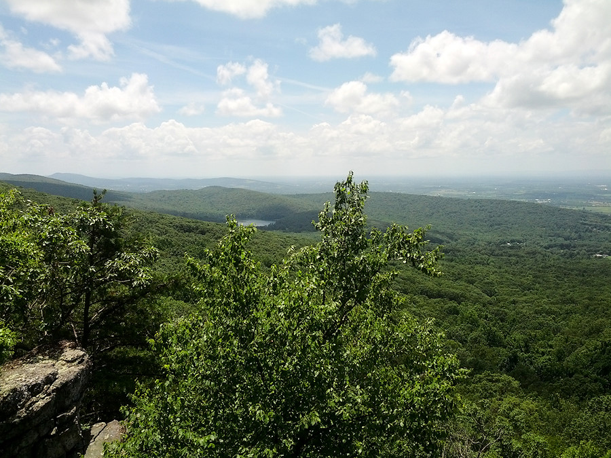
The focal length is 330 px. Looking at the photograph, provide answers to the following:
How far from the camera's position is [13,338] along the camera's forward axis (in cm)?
966

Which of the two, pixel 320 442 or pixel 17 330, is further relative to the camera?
pixel 17 330

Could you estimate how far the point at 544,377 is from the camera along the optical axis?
7481 cm

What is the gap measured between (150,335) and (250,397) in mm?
9769

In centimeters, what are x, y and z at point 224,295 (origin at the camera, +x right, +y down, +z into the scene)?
(-236, 193, 952)

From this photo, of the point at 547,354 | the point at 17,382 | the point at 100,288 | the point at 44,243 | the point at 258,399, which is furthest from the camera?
the point at 547,354

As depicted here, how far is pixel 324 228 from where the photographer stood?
11516 mm

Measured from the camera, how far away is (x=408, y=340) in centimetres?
1098

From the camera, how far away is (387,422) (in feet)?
29.7

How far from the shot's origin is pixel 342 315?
10.9 m

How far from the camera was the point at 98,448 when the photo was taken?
43.3 ft

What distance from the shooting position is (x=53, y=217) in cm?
1302

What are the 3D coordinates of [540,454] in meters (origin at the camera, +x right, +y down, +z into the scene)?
(24.44, 23.49, 34.06)

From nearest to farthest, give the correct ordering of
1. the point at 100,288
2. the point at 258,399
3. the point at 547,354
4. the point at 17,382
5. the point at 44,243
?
the point at 258,399 → the point at 17,382 → the point at 44,243 → the point at 100,288 → the point at 547,354

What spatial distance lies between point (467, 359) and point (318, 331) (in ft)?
273

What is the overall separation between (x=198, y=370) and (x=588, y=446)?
42.2 m

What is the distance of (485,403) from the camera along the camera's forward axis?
5331 centimetres

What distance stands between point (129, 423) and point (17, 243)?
788 cm

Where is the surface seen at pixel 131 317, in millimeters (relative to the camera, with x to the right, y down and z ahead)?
(-8781, 4450, 16531)

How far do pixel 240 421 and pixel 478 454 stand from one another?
29103mm

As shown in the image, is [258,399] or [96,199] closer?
[258,399]

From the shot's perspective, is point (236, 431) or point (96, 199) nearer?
point (236, 431)

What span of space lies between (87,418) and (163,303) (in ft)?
19.5
